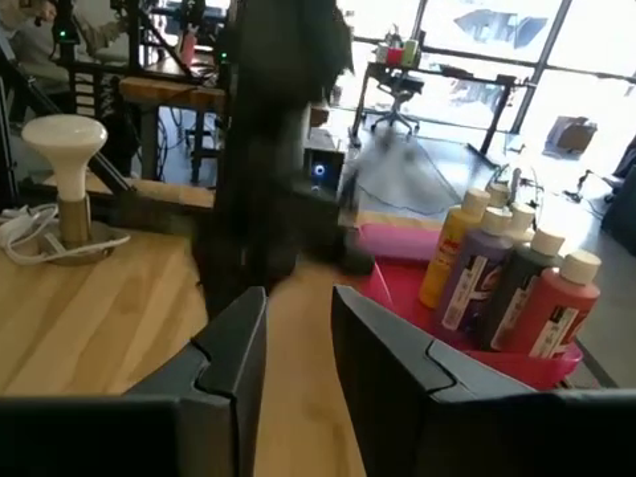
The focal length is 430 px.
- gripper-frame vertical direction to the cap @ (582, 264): down
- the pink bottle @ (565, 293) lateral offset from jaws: right 26.3 centimeters
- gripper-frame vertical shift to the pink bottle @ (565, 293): down 13.3 centimeters
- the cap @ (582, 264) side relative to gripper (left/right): right
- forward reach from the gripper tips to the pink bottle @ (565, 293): 25.3 centimeters
